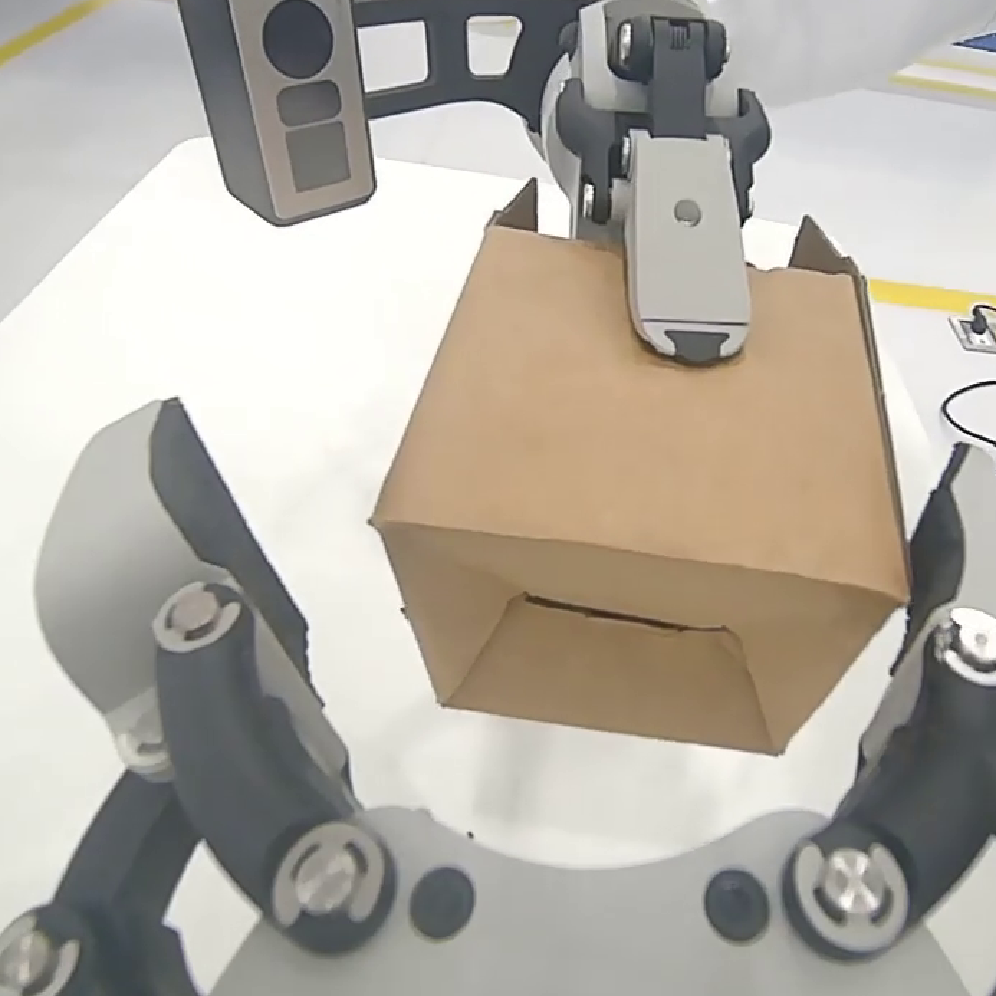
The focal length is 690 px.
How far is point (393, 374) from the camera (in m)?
0.42
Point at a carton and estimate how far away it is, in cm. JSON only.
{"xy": [638, 423], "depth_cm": 11.5}
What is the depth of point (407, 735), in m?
0.28
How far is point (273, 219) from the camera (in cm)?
18.4
